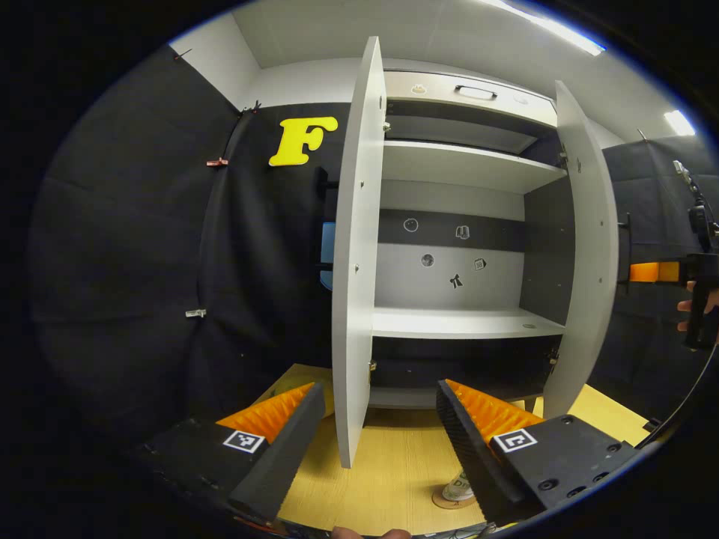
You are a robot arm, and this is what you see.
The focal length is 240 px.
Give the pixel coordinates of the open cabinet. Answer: 457,247
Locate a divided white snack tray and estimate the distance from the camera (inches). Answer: Not in view
